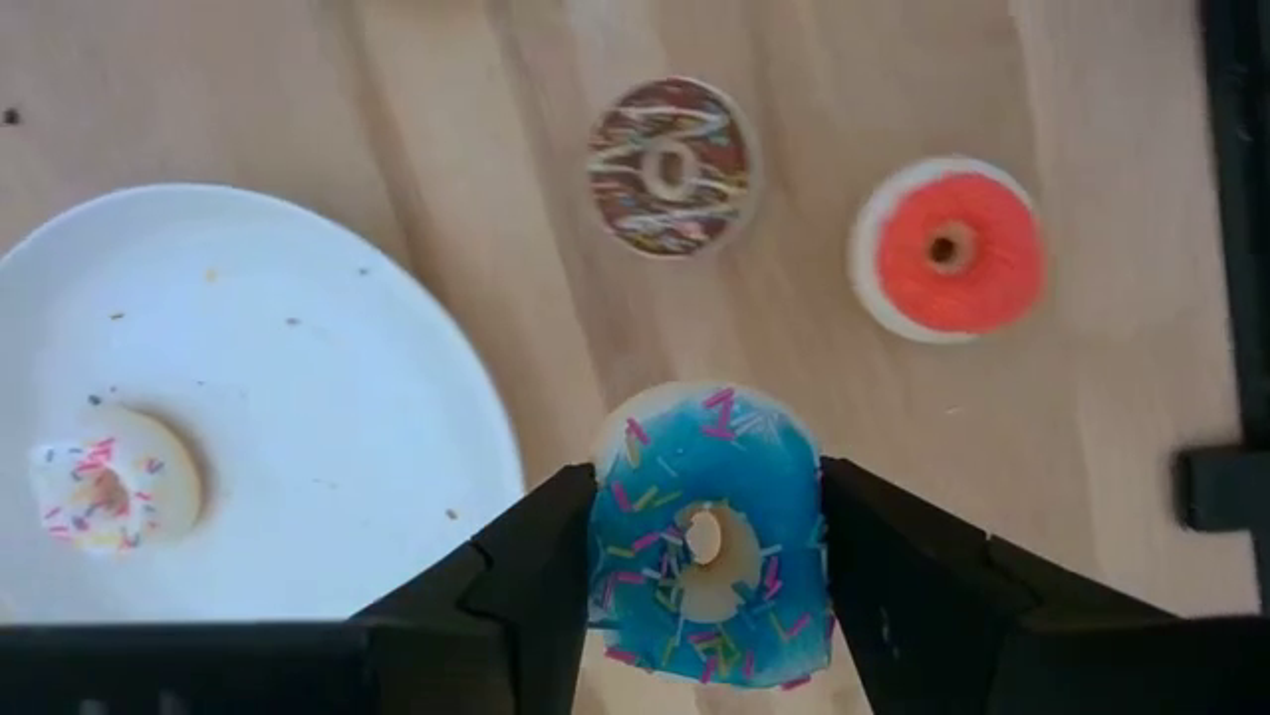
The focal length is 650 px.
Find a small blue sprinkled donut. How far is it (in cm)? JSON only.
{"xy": [699, 467], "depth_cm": 9.2}
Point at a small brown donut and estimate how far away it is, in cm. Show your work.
Position in the image: (671, 163)
Opposite edges: (644, 84), (695, 253)
Span in the image = sqrt((695 - 644)**2 + (253 - 84)**2) = 177 px
Real span ~ 4.7 cm
Depth = focal length * real span / span in the image = 650 * 4.7 / 177 = 17.3 cm
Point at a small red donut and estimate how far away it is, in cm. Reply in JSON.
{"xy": [949, 251], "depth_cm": 17.6}
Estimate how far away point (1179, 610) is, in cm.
20.7
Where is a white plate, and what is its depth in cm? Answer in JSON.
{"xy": [260, 378], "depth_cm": 21.5}
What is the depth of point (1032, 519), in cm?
20.5
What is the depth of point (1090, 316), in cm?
18.9
